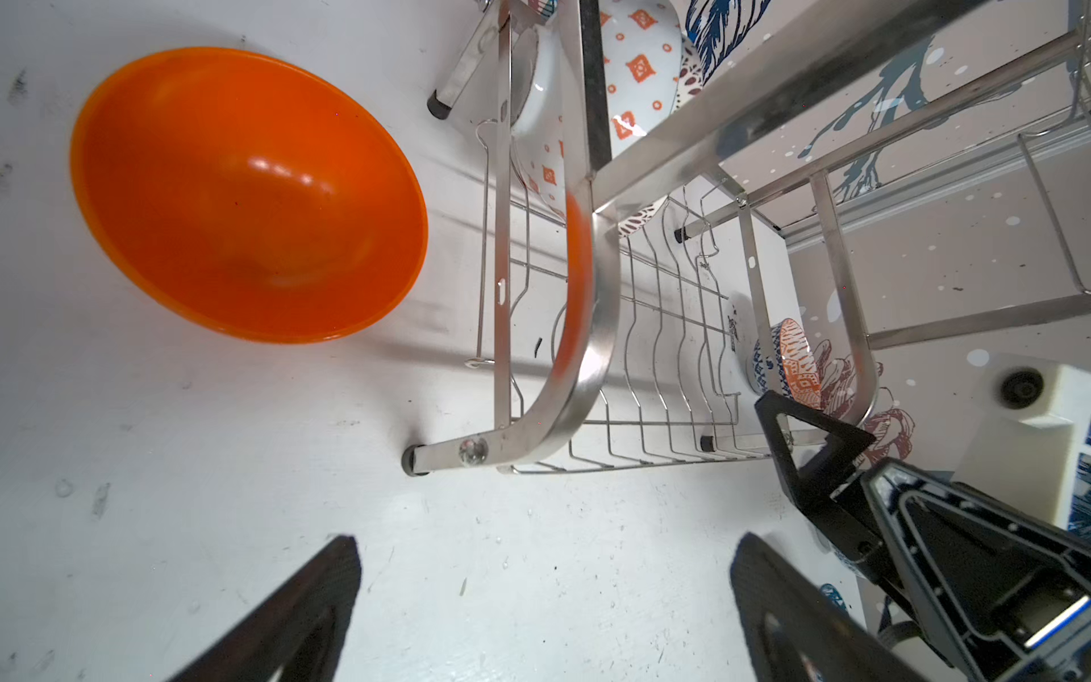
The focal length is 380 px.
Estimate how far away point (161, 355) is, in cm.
15.8
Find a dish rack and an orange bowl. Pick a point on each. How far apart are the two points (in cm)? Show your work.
Dish rack: pixel (615, 318), depth ~ 11.3 cm
Orange bowl: pixel (248, 190), depth ~ 17.4 cm
Difference across the image ~ 16.5 cm
Depth difference = 17.4 - 11.3 = 6.1 cm
Distance = sqrt(difference across the image**2 + depth difference**2) = sqrt(16.5**2 + 6.1**2) = 17.6 cm
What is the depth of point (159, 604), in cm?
14.3
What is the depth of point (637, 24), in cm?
17.2
